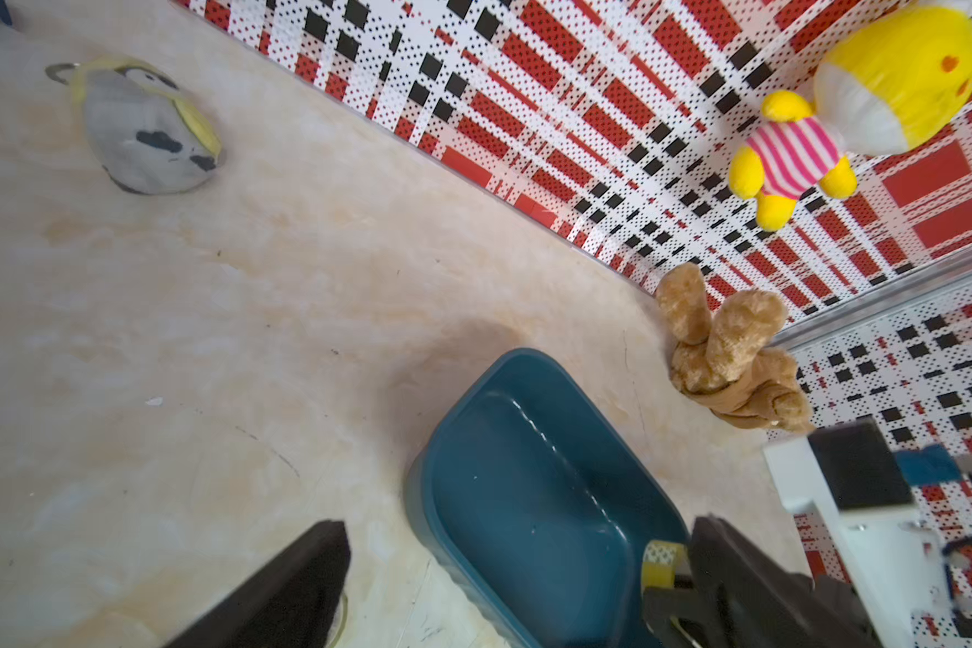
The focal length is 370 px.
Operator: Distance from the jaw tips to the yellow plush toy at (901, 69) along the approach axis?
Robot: 294 mm
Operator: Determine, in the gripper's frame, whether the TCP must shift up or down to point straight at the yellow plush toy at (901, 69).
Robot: Up
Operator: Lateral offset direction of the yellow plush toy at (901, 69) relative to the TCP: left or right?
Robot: Right
